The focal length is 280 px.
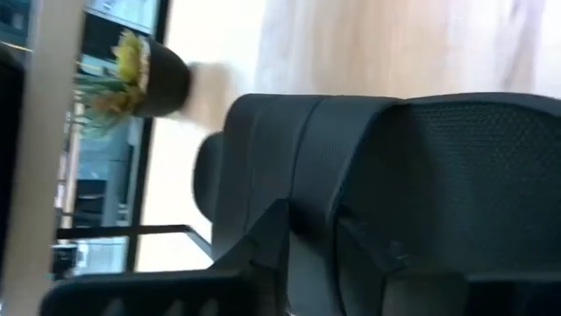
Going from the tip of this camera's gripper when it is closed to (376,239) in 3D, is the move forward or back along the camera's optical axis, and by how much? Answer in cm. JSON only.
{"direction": "back", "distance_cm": 3.7}

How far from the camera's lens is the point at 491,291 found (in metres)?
0.035

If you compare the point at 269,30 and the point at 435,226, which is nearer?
the point at 435,226

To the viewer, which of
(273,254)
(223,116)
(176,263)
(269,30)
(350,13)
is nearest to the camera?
(273,254)

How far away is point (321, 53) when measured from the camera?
7.65 inches

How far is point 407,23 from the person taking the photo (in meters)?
0.148

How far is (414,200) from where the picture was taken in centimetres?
10.2

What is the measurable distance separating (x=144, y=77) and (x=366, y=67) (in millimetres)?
282

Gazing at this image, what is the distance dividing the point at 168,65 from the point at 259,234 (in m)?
0.339

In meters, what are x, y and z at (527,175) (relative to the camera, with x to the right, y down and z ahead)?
(0.071, 0.004, 0.082)

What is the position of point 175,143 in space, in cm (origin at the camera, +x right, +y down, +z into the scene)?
(-14.9, -2.5, 39.5)

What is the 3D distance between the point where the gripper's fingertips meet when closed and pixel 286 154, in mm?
23

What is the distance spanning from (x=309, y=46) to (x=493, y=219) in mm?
160

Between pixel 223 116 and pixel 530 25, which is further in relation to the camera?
pixel 223 116

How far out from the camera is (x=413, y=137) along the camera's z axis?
4.00 inches

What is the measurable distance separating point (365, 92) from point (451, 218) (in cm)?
9.1

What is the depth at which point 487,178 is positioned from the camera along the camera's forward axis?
88 millimetres

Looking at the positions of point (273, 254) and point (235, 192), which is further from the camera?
point (235, 192)

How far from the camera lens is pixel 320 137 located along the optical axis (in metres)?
0.100

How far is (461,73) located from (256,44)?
0.593 ft

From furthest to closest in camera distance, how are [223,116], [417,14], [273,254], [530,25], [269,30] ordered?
[223,116]
[269,30]
[417,14]
[530,25]
[273,254]

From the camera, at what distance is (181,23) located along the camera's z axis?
415 millimetres

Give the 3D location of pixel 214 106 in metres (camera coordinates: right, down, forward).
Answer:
(-0.076, -0.060, 0.313)

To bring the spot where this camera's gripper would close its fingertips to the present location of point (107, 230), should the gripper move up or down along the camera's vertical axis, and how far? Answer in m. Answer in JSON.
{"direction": "down", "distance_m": 0.050}

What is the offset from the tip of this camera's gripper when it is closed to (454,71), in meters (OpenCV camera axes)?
(0.068, -0.060, 0.019)

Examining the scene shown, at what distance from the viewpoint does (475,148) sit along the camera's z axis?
0.091 meters
